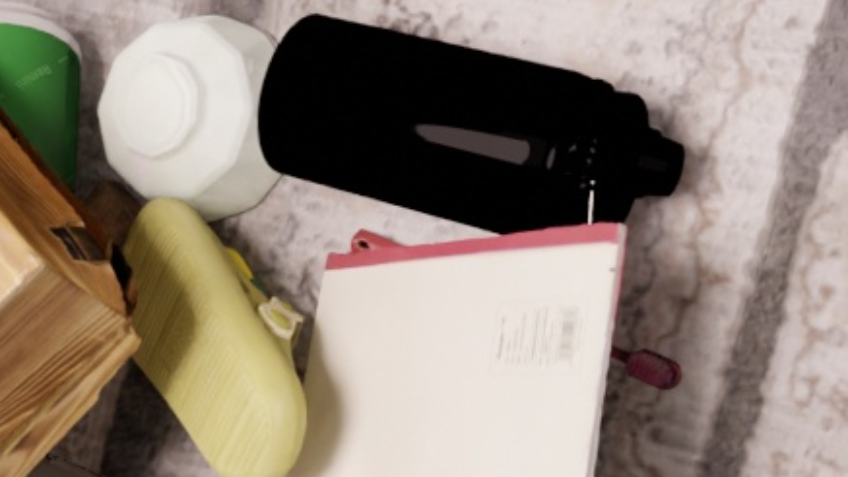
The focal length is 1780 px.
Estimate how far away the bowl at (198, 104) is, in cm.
98.1
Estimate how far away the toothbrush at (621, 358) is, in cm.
90.5
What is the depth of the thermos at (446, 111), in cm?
88.1
